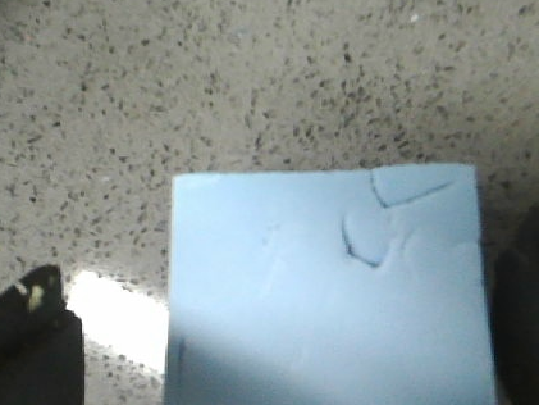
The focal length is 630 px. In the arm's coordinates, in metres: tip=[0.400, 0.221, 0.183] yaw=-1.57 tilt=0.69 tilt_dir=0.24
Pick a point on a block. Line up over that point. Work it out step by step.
Block: at (327, 309)
Where the gripper would land: (284, 307)
Offset right in the picture ≈ 0.008 m
Offset up in the picture ≈ -0.001 m
Picture right, in the arm's axes = (cos(yaw), sin(yaw)) = (cos(-1.57), sin(-1.57)) = (0.001, -1.000)
Picture up, in the arm's axes = (-sin(yaw), cos(yaw)) = (1.000, 0.001)
Move = offset right × picture right + offset up × picture up = 0.008 × (0.001, -1.000) + (-0.001) × (1.000, 0.001) = (-0.001, -0.008) m
New position = tip + move = (0.400, 0.221) + (-0.001, -0.008) = (0.399, 0.213) m
Length of the move = √((-0.001)² + (-0.008)²) = 0.008 m
Lined up already (within 0.02 m)? 0.008 < 0.02, so yes
